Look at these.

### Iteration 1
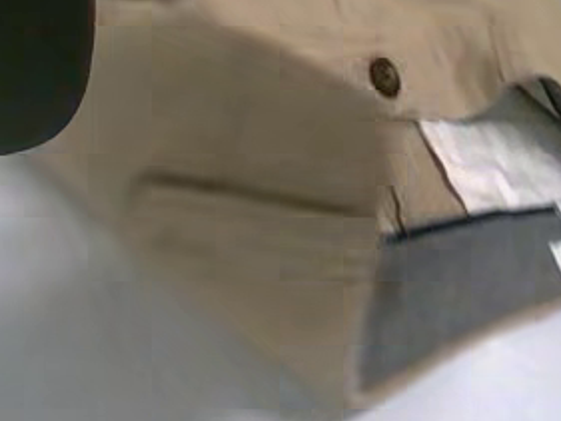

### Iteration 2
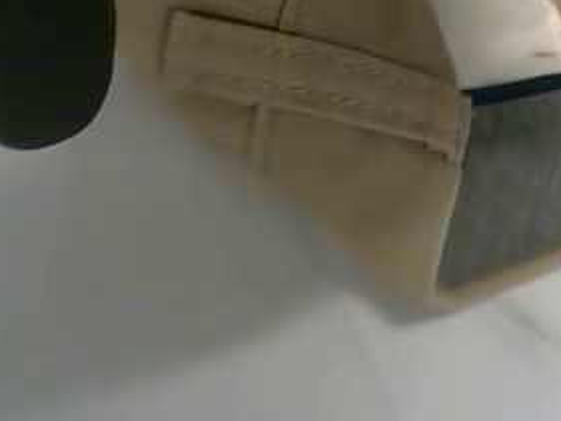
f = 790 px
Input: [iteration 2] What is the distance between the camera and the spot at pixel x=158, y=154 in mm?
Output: Roughly 150 millimetres from the viewpoint.
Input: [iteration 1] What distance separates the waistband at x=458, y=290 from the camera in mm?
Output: 291 millimetres.
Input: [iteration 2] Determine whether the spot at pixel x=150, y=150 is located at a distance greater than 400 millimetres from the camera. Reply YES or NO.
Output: NO.
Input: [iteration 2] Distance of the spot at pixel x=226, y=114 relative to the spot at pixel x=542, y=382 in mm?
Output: About 87 millimetres.
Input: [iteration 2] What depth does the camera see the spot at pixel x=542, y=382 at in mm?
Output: Roughly 166 millimetres.
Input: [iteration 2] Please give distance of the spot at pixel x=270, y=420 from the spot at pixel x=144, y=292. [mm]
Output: approx 30 millimetres
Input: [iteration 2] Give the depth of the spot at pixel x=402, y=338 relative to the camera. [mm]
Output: Maybe 155 millimetres.
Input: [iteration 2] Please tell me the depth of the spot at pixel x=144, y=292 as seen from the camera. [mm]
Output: Roughly 139 millimetres.
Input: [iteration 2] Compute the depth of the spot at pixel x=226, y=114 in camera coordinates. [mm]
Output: Close to 149 millimetres.
